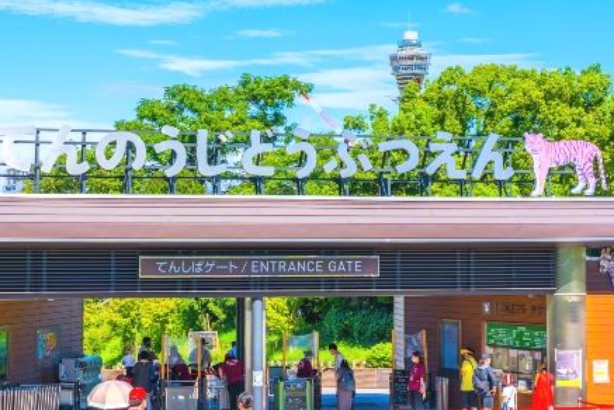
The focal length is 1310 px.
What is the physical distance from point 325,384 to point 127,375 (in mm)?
12912

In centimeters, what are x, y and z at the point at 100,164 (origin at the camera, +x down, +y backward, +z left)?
(-78, -2552, 404)

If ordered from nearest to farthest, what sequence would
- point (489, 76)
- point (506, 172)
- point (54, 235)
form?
point (54, 235) < point (506, 172) < point (489, 76)

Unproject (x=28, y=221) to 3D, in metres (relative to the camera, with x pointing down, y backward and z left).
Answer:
(0.30, -23.97, 5.12)

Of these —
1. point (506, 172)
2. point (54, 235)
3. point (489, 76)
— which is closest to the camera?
point (54, 235)

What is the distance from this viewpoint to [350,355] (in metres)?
53.9

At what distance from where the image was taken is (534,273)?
27.6 m

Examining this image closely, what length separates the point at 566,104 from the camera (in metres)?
59.9

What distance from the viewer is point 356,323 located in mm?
57277

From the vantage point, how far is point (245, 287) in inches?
1020

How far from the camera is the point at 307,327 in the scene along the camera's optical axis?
58.7 m

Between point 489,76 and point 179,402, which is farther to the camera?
point 489,76

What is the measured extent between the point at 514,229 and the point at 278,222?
4.84 m

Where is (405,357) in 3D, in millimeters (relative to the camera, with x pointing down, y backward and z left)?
(3942, -34026, -2541)

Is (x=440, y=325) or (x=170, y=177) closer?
(x=170, y=177)

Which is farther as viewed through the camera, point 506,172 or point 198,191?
point 198,191

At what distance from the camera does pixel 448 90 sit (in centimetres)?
6169

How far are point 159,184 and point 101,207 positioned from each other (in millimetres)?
38979

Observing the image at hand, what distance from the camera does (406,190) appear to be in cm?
5620

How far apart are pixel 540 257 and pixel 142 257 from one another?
27.5ft

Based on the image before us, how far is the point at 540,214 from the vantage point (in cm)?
2680

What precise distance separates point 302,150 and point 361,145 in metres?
2.83

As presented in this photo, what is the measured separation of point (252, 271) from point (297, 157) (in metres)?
35.9
